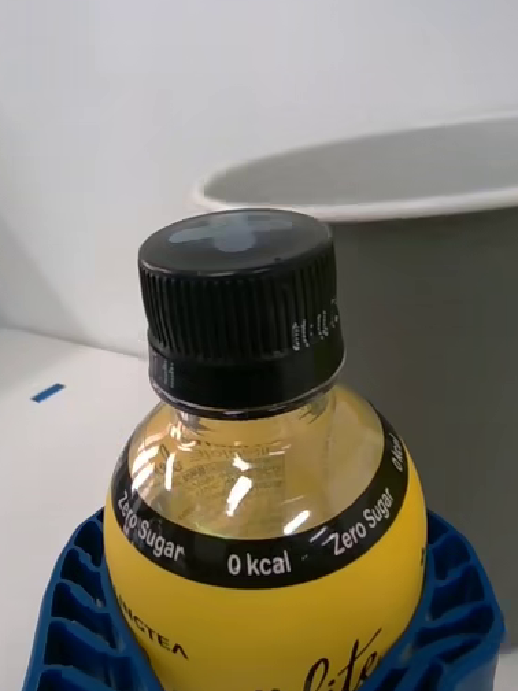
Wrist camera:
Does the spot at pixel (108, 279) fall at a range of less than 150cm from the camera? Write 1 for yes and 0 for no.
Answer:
1
